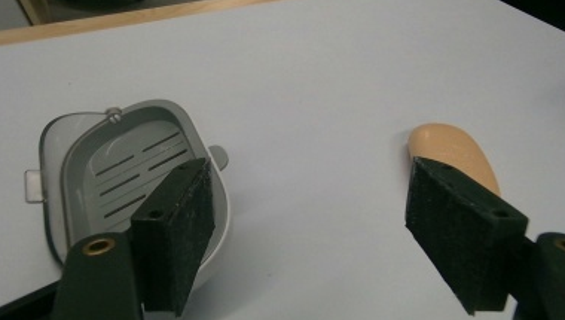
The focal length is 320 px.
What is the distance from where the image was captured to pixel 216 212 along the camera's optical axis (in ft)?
0.531

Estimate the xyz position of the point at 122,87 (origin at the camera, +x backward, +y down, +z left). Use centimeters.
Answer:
(-29.7, -6.8, 14.9)

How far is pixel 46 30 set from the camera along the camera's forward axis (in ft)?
1.188

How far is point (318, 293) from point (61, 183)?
0.529 ft

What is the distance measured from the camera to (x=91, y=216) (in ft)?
0.599

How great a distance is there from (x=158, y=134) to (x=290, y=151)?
0.103 meters

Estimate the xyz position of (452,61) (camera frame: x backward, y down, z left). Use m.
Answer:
(-0.372, -0.113, -0.195)

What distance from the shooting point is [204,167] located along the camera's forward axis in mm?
94

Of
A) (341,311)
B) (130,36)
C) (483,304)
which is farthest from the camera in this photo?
(130,36)

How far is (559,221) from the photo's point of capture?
23.9 centimetres

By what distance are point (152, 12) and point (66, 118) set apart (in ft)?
0.945

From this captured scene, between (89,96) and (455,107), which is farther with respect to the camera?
(455,107)

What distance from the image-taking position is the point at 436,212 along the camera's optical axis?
0.284 ft

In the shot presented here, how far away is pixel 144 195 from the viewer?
18.7 centimetres

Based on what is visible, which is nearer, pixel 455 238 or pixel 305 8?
pixel 455 238

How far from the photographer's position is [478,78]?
0.353m

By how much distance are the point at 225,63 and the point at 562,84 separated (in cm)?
37.0

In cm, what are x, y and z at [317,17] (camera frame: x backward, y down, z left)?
(-41.7, -18.4, -4.5)

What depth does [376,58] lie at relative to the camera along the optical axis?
1.189 ft

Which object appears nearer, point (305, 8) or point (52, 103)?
point (52, 103)

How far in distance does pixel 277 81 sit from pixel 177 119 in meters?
0.146

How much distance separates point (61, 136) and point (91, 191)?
0.121ft

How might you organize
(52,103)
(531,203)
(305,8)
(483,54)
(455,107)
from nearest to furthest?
(531,203) < (52,103) < (455,107) < (483,54) < (305,8)
